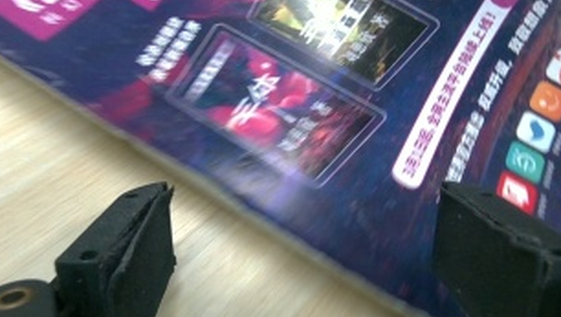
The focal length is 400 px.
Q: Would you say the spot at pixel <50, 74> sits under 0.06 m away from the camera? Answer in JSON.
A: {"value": false}
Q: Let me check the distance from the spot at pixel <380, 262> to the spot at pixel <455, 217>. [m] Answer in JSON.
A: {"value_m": 0.035}
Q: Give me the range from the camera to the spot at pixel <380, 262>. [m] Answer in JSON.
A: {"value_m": 0.113}
